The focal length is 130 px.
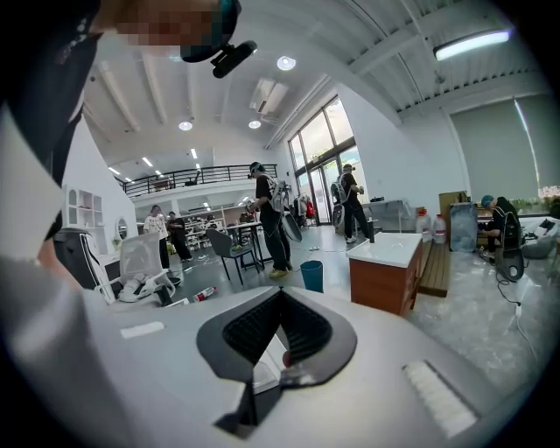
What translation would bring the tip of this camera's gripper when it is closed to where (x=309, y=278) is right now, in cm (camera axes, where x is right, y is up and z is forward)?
(25.5, -47.4, 104.4)

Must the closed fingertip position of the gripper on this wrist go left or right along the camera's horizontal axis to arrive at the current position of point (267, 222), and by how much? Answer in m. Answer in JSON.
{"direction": "left", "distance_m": 0.188}

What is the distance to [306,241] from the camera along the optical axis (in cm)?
337.9

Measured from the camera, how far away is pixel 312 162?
5.02 metres

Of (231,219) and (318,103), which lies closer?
(318,103)

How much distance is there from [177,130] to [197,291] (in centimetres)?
735.7

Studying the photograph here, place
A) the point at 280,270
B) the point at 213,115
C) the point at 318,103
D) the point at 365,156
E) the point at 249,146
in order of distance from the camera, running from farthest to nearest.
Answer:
the point at 249,146 → the point at 213,115 → the point at 318,103 → the point at 365,156 → the point at 280,270

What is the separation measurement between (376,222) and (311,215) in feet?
9.09

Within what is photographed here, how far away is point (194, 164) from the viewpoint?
19.528 feet

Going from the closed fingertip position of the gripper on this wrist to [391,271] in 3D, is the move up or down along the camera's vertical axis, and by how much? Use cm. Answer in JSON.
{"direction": "down", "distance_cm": 22.4}

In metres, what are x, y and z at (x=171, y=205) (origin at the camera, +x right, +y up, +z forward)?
(-5.223, 0.773, 5.101)

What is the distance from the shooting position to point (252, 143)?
255.27 inches

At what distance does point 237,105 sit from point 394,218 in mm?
6899

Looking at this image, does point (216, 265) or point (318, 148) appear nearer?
point (216, 265)

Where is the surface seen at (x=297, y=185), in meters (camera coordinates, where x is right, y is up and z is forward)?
(0.750, 1.777, 6.247)

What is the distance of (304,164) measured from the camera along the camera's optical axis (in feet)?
18.43

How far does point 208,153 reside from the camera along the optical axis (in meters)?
5.84

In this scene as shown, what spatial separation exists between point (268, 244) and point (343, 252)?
1314 millimetres

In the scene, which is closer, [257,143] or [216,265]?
[216,265]

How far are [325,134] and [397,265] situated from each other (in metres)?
5.09

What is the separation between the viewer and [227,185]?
5.80 metres

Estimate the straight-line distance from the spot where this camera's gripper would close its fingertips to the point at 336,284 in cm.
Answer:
144.3

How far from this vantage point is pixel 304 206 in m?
5.38

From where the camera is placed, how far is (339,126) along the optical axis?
359.0 centimetres

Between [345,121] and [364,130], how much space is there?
1.08 m

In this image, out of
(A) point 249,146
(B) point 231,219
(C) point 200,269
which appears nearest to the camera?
(C) point 200,269

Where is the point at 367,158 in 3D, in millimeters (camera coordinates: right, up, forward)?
(2174, 1601, 2837)
